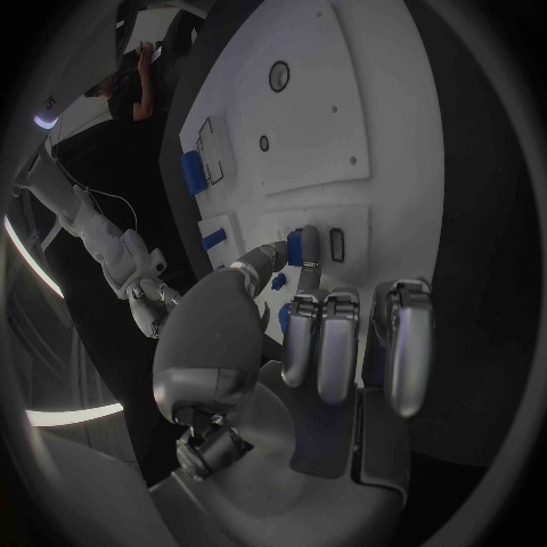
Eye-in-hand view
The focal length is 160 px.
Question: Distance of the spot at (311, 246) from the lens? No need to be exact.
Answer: approx. 12 cm

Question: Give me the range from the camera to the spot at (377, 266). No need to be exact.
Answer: approx. 11 cm

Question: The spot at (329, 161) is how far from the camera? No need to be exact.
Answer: approx. 10 cm

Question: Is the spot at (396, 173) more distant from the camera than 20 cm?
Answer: no

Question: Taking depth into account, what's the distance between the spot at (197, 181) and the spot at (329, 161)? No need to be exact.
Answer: approx. 23 cm

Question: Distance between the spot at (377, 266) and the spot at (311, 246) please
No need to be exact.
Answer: approx. 6 cm

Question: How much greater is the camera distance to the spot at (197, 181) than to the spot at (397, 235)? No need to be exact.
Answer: approx. 14 cm

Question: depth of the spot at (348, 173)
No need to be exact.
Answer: approx. 9 cm

